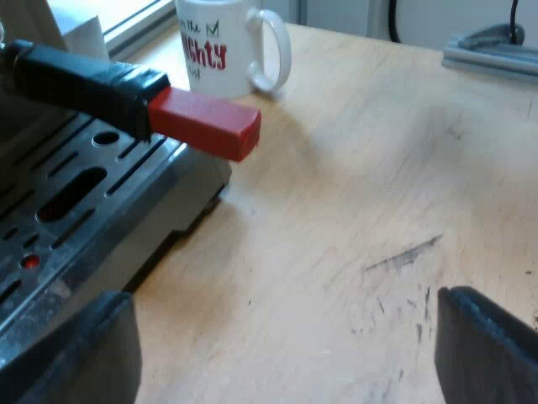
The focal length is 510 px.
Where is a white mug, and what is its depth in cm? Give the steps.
Location: (221, 29)
Edge pixels: (183, 48), (290, 48)
Span in pixels = 290 - 183 = 107 px
Physical span ≈ 10.6 cm
Depth = focal length * physical span / span in pixels = 510 * 10.6 / 107 = 50.5 cm
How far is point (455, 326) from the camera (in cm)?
11.0
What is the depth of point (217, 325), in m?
0.319
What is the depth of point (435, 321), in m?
0.317
